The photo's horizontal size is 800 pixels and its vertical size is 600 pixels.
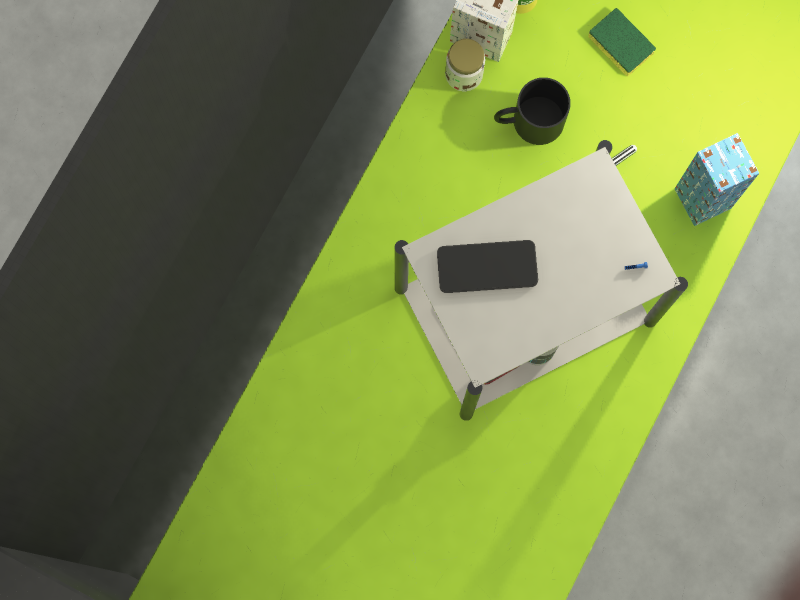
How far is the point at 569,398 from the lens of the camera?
8.883 ft

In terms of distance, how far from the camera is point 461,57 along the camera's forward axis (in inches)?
107.06

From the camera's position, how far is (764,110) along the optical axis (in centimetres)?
280.4

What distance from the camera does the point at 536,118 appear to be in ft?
9.173

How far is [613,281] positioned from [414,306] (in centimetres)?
41.1

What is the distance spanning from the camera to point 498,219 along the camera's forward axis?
8.070ft

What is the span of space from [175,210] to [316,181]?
870 millimetres

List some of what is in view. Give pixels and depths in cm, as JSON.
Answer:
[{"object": "jar", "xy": [465, 65], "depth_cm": 271.7}, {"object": "mug", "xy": [539, 111], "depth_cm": 279.8}]

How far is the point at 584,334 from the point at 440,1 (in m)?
1.240

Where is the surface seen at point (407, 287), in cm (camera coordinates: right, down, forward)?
(1.2, -2.0, 272.1)

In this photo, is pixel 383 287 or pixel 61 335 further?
pixel 383 287

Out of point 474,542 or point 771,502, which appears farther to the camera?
point 771,502

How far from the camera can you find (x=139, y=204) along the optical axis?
2.556 metres

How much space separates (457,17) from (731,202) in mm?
537

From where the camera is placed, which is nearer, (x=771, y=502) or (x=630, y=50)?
(x=630, y=50)

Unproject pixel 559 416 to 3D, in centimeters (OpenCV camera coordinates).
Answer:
(25.9, 18.9, 270.2)

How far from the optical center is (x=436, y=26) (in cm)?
369.7

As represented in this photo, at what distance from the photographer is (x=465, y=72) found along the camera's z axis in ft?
8.912
